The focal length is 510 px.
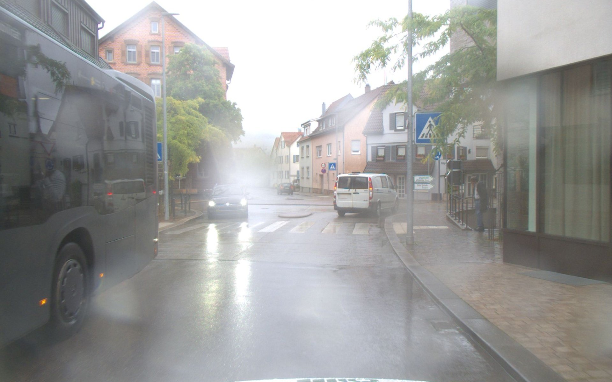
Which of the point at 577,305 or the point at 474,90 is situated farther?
the point at 474,90

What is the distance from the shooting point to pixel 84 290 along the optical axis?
17.6 ft

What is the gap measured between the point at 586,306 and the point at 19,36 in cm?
639

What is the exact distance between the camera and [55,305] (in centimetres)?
470

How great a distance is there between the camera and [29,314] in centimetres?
406

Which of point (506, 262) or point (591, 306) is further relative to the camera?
point (506, 262)

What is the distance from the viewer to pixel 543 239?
8897 millimetres

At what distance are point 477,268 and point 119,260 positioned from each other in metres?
5.87

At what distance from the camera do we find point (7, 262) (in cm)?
393

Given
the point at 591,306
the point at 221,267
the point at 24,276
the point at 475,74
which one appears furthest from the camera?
the point at 475,74

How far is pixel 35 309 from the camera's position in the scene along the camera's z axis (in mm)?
4327

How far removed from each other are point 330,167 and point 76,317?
159 feet

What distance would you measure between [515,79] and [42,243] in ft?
26.9

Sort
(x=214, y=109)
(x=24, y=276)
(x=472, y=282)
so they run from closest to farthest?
(x=24, y=276)
(x=472, y=282)
(x=214, y=109)

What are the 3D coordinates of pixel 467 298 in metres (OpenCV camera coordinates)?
(2.02, 1.36, 6.68)

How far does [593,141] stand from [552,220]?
1572 mm

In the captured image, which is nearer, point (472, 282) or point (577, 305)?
point (577, 305)

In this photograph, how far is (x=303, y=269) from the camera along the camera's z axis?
940 cm

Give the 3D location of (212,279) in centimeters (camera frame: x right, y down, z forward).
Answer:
(-159, 140, 825)

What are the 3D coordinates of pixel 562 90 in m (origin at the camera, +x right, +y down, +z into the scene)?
(4.39, -1.61, 8.98)

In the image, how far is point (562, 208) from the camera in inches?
357

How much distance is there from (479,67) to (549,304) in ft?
24.4

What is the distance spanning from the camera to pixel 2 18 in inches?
150
